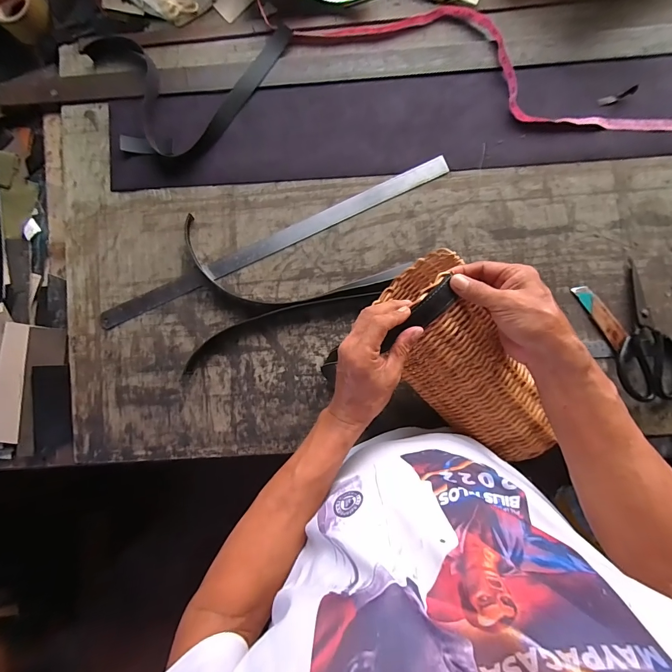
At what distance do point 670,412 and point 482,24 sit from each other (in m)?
0.700

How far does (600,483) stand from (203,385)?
53.6 cm

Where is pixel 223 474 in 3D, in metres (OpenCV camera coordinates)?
(-0.607, 0.750, 1.908)

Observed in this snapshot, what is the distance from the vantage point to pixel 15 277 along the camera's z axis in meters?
0.641

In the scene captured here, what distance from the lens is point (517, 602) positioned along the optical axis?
0.671 feet

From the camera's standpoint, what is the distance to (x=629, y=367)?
55.0 cm

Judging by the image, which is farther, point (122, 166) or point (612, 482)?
point (122, 166)

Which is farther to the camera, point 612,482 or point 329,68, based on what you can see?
point 329,68

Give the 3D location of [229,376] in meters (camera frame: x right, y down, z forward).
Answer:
(-0.177, 0.067, 0.589)

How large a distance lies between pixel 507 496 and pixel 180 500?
1815 millimetres

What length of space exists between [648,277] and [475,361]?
15.78 inches

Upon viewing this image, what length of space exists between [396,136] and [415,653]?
2.097ft

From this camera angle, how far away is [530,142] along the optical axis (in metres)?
0.578

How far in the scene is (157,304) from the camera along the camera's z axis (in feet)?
1.971

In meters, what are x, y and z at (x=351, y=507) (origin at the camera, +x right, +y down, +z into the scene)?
(0.014, 0.153, 0.314)

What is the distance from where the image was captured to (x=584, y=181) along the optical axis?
0.578m

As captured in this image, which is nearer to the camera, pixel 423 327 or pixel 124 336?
pixel 423 327

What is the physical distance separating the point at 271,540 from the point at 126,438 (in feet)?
1.285

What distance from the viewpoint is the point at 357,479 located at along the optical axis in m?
0.349

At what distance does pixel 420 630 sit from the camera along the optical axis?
19.5 cm

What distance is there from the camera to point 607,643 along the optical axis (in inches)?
7.16
